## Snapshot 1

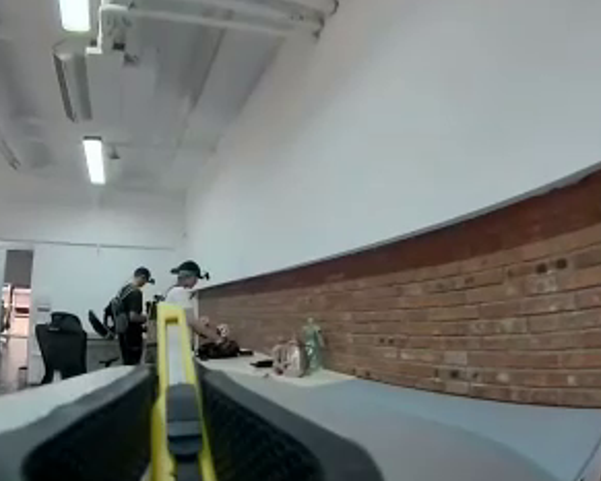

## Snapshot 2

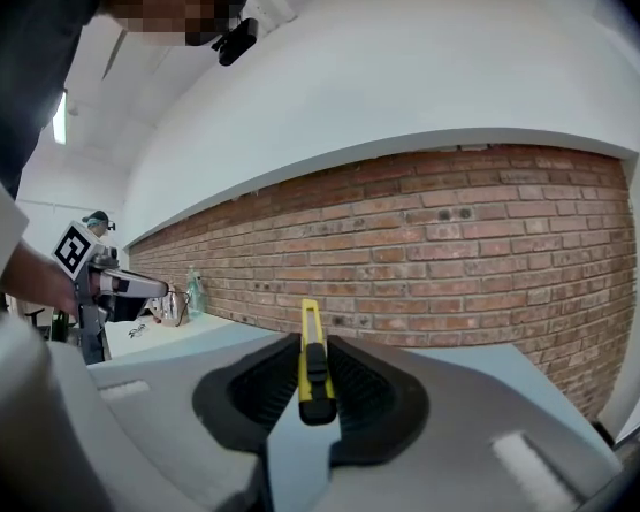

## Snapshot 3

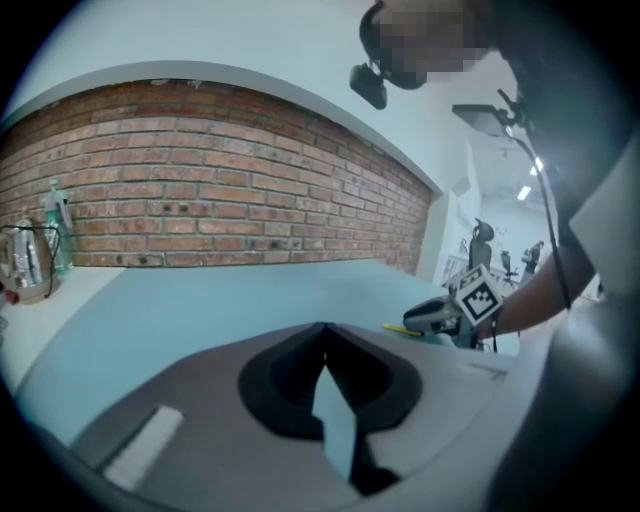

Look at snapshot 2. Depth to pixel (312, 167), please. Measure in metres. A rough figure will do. It's about 0.6 m away.
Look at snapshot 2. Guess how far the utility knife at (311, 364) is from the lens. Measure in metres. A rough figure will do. Looks like 0.1 m.
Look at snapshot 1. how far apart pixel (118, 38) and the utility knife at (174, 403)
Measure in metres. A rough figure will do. About 2.3 m.
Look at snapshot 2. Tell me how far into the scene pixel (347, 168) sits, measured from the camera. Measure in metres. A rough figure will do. The depth is 0.6 m.
